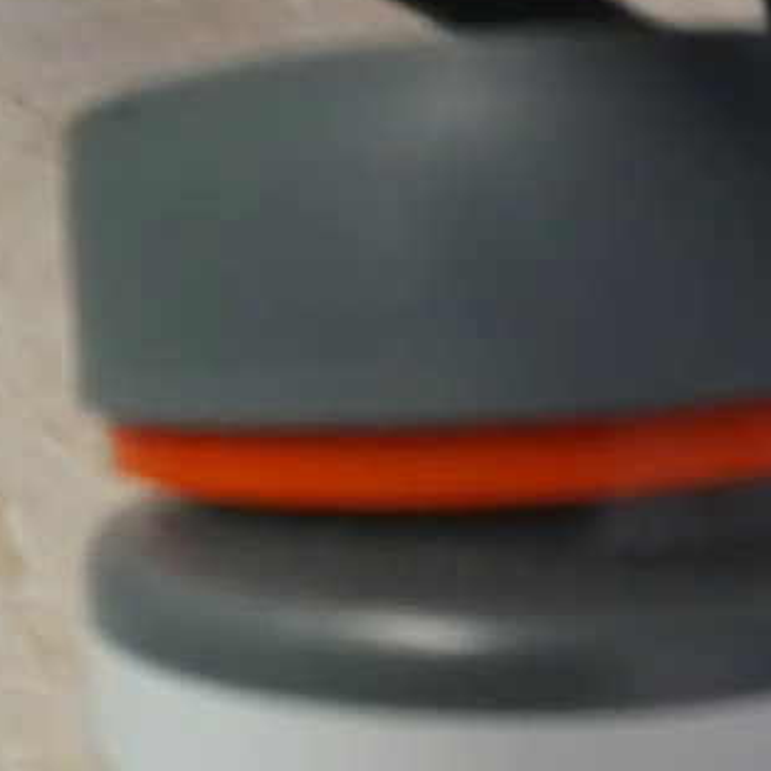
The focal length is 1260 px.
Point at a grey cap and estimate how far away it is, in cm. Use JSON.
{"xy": [554, 223], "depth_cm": 4.6}
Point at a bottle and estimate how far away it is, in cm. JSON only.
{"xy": [539, 611], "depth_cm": 4.9}
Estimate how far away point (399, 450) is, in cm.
4.9
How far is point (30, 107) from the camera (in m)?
0.451
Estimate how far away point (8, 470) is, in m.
0.347
